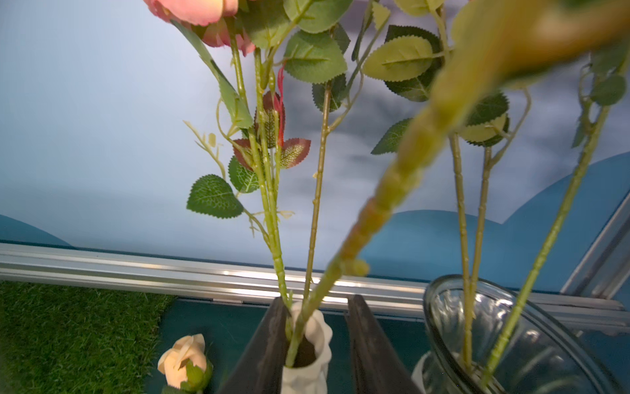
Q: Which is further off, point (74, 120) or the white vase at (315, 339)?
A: point (74, 120)
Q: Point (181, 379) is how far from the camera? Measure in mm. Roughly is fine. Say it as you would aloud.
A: two hundred fifty-five millimetres
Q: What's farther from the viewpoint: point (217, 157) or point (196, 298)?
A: point (196, 298)
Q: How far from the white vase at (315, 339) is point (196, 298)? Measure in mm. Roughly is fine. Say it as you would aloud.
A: two hundred seventy-four millimetres
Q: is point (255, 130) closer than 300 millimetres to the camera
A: yes
